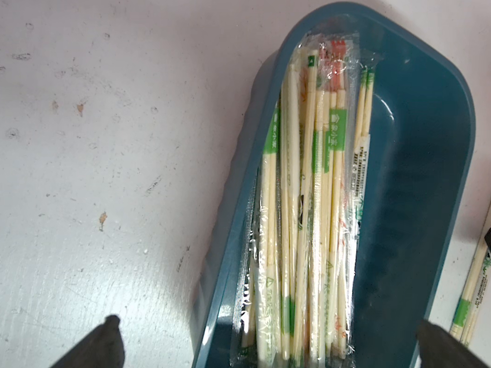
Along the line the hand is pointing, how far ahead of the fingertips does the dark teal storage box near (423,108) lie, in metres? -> 0.176 m.
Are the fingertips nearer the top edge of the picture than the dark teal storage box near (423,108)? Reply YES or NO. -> NO.
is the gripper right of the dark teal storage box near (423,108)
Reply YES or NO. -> NO.
